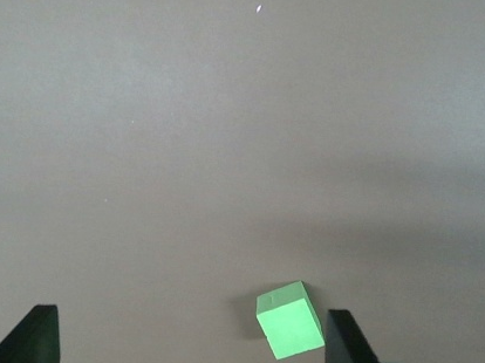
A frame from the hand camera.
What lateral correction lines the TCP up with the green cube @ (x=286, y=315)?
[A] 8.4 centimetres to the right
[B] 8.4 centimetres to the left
[A] 8.4 centimetres to the right
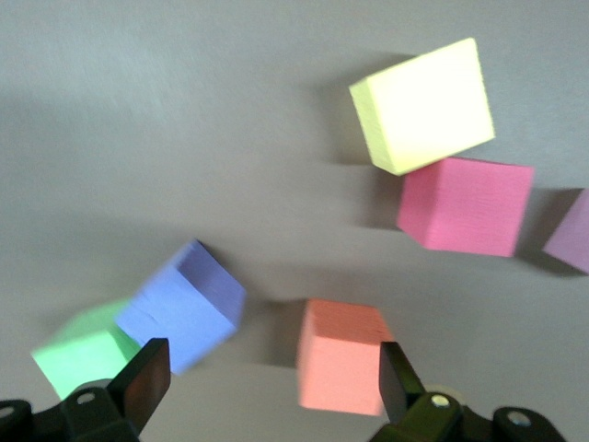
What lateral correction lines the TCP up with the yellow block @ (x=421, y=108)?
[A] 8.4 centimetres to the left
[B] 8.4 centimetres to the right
[B] 8.4 centimetres to the right
